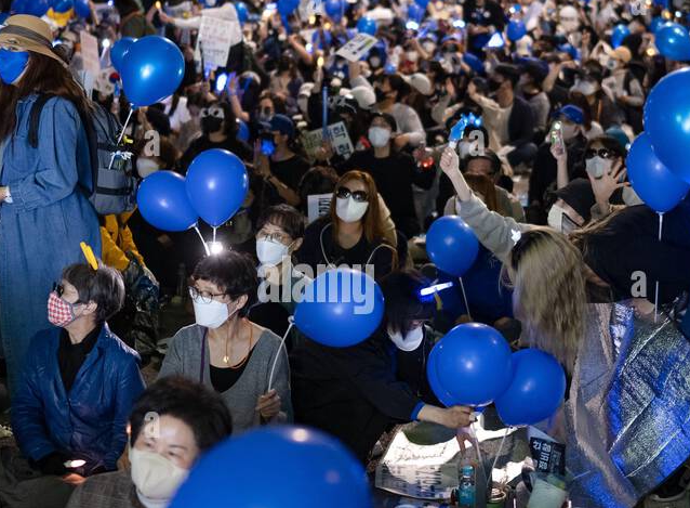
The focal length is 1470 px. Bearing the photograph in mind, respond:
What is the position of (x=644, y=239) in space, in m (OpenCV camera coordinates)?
(1.56, -0.07, 7.70)

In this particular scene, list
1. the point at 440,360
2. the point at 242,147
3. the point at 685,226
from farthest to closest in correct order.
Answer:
the point at 242,147, the point at 685,226, the point at 440,360

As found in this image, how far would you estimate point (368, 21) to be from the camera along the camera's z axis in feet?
72.0

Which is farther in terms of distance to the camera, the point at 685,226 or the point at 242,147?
the point at 242,147

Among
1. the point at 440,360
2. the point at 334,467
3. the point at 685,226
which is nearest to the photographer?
the point at 334,467

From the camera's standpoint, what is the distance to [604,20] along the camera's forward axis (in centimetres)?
2489

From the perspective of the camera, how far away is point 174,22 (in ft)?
53.5

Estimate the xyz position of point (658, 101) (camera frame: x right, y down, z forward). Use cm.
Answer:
(127, -62, 604)

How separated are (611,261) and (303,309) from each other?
2008mm

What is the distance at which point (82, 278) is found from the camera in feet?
20.6

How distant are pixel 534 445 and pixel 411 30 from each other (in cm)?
1625

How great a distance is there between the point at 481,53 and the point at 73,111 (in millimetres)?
13796

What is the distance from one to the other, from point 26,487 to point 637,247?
3426 mm

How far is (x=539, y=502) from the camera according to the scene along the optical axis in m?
6.64

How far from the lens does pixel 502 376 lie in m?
6.28

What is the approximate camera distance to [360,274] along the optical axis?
6.54m

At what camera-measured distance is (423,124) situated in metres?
14.1

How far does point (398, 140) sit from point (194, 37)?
24.9ft

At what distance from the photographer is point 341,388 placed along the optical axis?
6.80 meters

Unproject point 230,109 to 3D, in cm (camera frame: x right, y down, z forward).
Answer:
(-97, -122, 1257)

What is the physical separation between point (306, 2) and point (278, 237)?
1678 cm

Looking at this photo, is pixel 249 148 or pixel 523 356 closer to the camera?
pixel 523 356

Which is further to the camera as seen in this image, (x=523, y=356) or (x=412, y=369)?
(x=412, y=369)
